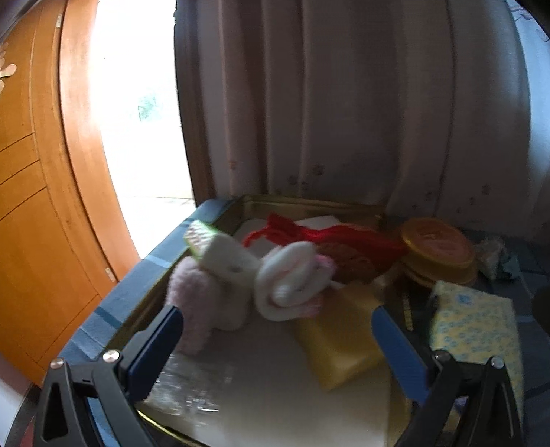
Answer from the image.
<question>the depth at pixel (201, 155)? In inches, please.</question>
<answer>17.2</answer>
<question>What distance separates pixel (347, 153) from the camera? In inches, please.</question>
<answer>12.5</answer>
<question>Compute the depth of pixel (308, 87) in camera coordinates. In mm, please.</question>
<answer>258</answer>
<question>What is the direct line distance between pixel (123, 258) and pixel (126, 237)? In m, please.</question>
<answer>0.114</answer>
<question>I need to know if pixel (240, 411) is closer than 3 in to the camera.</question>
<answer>no</answer>
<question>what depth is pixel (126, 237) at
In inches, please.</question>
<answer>42.0</answer>
